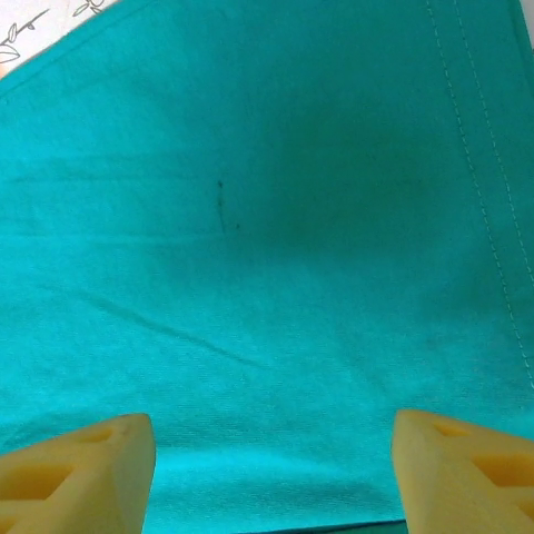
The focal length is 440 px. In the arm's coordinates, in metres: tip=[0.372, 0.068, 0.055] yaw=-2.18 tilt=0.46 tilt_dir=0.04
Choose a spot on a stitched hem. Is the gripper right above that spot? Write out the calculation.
Stitched hem: at (510, 223)
Spot straight below the gripper: (310, 373)
Gap right in the image ~ 0.054 m
Gap up in the image ~ 0.045 m
Image right, in the arm's axes = (cos(yaw), sin(yaw)) = (cos(-2.18), sin(-2.18)) = (-0.572, -0.820)
Image up, in the arm's axes = (-sin(yaw), cos(yaw)) = (0.820, -0.572)
Move = gap right * image right + gap up * image up = 0.054 * (-0.572, -0.820) + 0.045 * (0.820, -0.572) = (0.006, -0.070) m
Goal = tip + move = (0.372, 0.068) + (0.006, -0.070) = (0.378, -0.002) m
Length of the move = sqrt(0.006**2 + (-0.070)**2) = 0.070 m
Lined up (within 0.02 m)? 0.070 >= 0.02, so no
